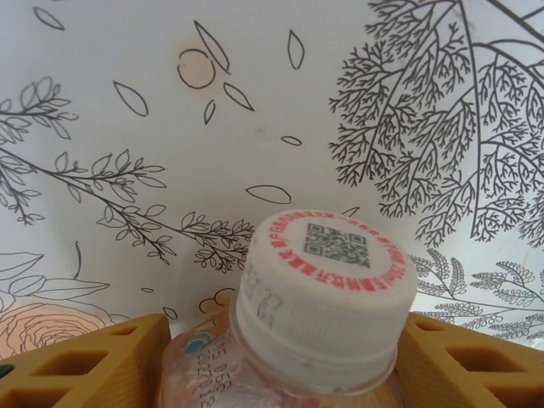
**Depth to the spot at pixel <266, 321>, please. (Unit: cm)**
That's 5.8 cm.

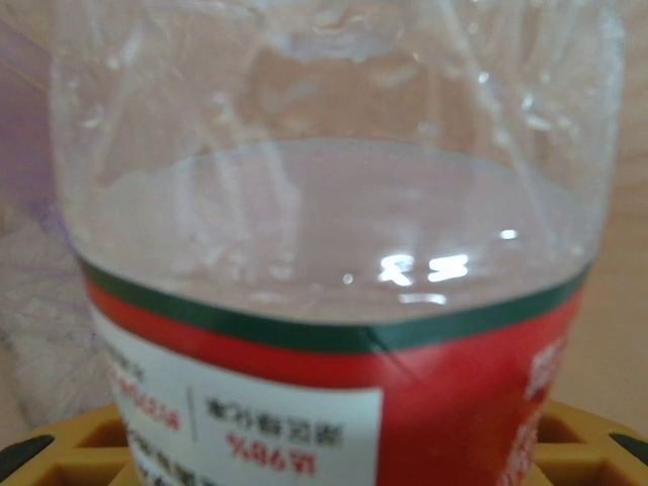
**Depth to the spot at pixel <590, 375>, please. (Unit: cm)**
That's 27.5 cm.

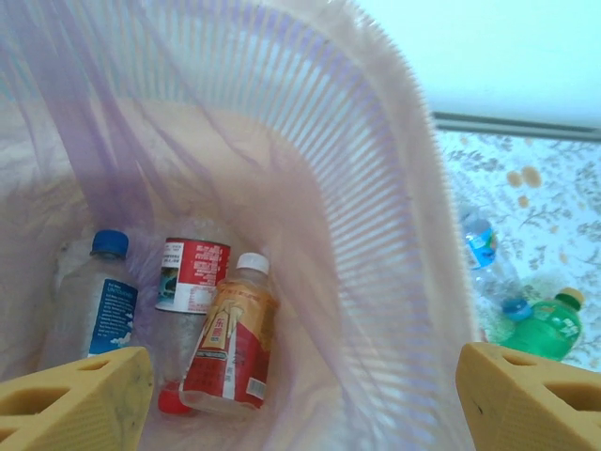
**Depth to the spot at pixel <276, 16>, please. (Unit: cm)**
That's 17.2 cm.

